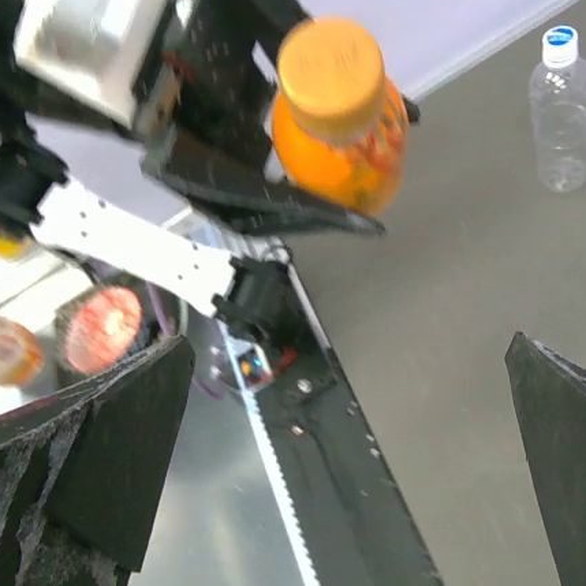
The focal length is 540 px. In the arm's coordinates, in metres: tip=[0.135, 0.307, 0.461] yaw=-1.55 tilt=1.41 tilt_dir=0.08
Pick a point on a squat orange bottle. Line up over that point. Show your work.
Squat orange bottle: pixel (340, 122)
Spot straight below the gripper: (511, 513)
Gap right in the picture ≈ -0.006 m
Gap up in the picture ≈ 0.091 m
Picture right, in the arm's axes = (cos(yaw), sin(yaw)) = (cos(-1.55), sin(-1.55)) = (0.021, -1.000)
Picture up, in the arm's axes = (-sin(yaw), cos(yaw)) = (1.000, 0.021)
Move = gap right * picture right + gap up * picture up = -0.006 * (0.021, -1.000) + 0.091 * (1.000, 0.021) = (0.091, 0.008) m
New position = tip + move = (0.135, 0.307) + (0.091, 0.008) = (0.226, 0.315) m
Distance to move = sqrt(0.091^2 + 0.008^2) = 0.091 m
Lined up before the move (within 0.02 m)? 0.091 >= 0.02, so no
